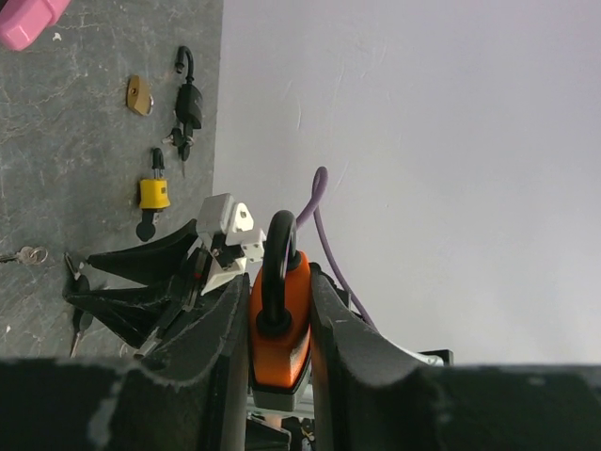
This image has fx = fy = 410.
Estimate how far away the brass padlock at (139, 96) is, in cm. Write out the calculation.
Physical size ≈ 4.1 cm
Opposite edges: (139, 76), (139, 114)
Apparent size = 114 − 76 = 38 px
Depth = focal length × physical size ÷ apparent size = 410 × 4.1 ÷ 38 = 44.2 cm
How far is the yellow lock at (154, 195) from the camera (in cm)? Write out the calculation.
Physical size ≈ 3.7 cm
Opposite edges: (154, 179), (154, 209)
Apparent size = 209 − 179 = 30 px
Depth = focal length × physical size ÷ apparent size = 410 × 3.7 ÷ 30 = 50.6 cm
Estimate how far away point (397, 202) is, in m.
0.865
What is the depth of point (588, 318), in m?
0.871
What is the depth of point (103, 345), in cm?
45.1
